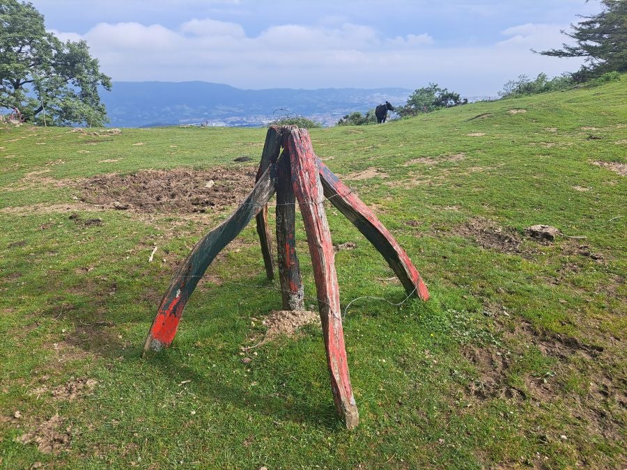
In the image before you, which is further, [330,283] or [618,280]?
[618,280]

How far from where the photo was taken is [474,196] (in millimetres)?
9164

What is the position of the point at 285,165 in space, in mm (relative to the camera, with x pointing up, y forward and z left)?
(801, 3920, 325)

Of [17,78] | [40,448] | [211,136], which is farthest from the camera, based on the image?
[17,78]

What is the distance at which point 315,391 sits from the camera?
3.67 m

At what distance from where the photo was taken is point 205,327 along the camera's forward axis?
4699 millimetres

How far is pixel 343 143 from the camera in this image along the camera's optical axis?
62.9 ft

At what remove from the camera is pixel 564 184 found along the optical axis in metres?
9.08

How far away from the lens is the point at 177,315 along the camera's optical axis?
412 cm

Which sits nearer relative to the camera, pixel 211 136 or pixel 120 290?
pixel 120 290

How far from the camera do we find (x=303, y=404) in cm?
354

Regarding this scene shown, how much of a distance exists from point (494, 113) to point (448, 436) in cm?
2007

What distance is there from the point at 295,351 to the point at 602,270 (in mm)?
5235

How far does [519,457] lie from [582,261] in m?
4.32

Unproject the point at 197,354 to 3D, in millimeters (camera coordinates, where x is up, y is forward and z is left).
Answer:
(-1489, 4234, 1441)

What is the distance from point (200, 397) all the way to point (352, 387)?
64.2 inches

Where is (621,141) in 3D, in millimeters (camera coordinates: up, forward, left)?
(3282, 11891, -10732)

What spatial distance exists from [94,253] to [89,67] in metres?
39.1

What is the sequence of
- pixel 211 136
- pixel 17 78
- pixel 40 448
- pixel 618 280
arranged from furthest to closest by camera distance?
pixel 17 78 → pixel 211 136 → pixel 618 280 → pixel 40 448

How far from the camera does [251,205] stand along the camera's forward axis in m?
3.80

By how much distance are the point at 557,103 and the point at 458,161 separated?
40.3 feet

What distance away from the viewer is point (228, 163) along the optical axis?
14.5 meters
